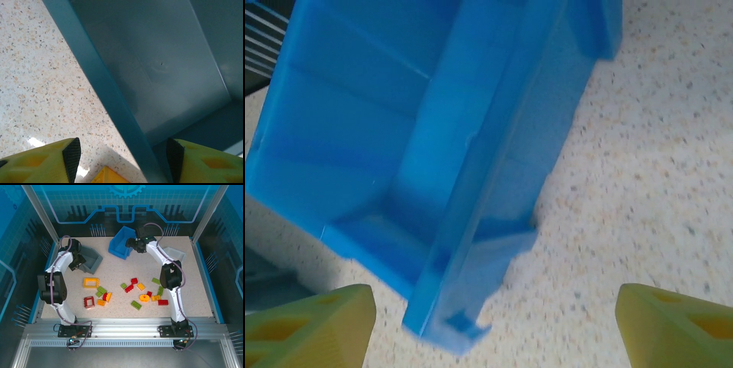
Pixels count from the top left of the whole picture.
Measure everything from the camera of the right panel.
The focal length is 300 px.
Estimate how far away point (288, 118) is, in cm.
17.5
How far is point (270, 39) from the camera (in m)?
0.30
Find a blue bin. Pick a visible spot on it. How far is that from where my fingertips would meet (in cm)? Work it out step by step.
Where the fingertips would meet: pixel (494, 298), depth ≈ 9.3 cm
Blue bin: pixel (344, 115), depth ≈ 20.3 cm
Ahead = object depth - fingertip depth = 20.3 - 9.3 = 11.0 cm
Right of the fingertips ≈ -10.1 cm
Down from the fingertips ≈ -8.3 cm
Distance = √(ahead² + right² + down²) = √(11.0² + (-10.1)² + (-8.3)²) = 17.1 cm
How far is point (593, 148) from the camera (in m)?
0.20
